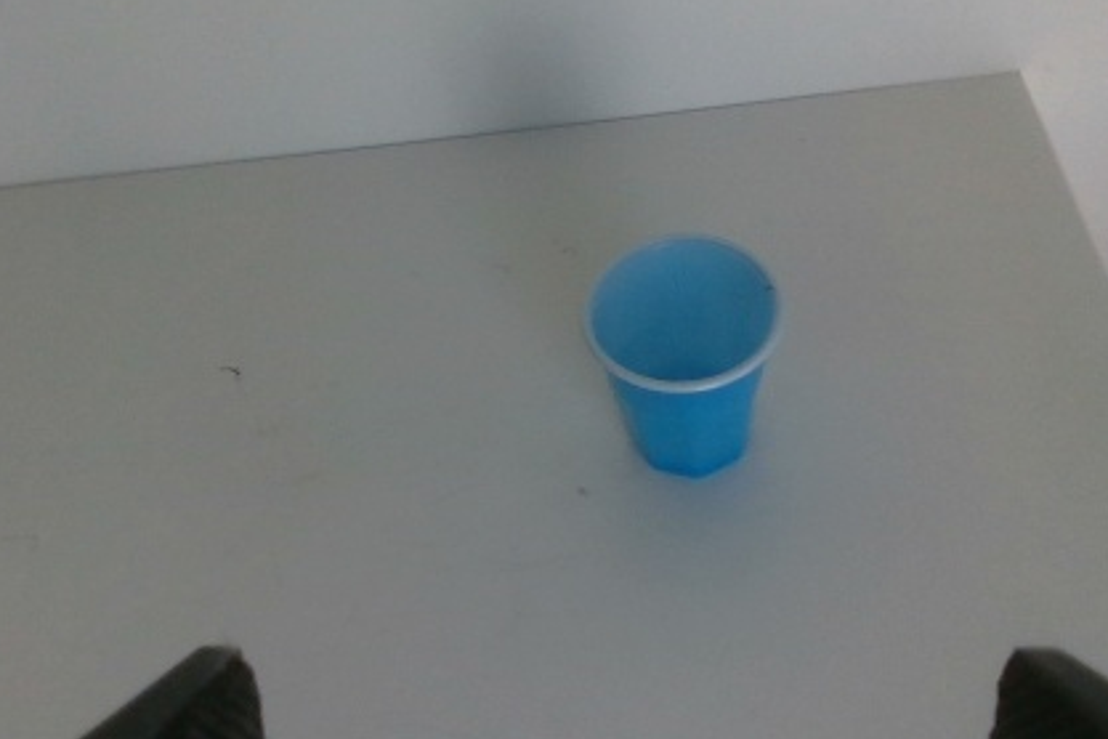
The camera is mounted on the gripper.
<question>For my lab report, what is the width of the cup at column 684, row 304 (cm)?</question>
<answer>6.3 cm</answer>
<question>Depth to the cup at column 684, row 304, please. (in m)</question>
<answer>0.451 m</answer>
